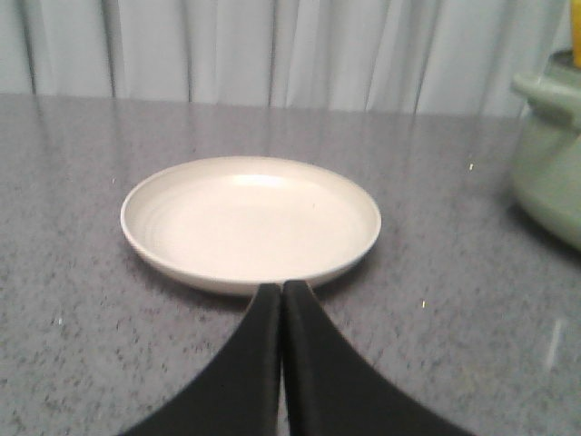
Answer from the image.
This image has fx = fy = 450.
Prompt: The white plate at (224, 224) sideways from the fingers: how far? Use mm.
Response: Left 40 mm.

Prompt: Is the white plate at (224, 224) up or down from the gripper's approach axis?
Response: Down.

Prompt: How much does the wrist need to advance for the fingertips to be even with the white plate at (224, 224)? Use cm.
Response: About 23.4 cm.

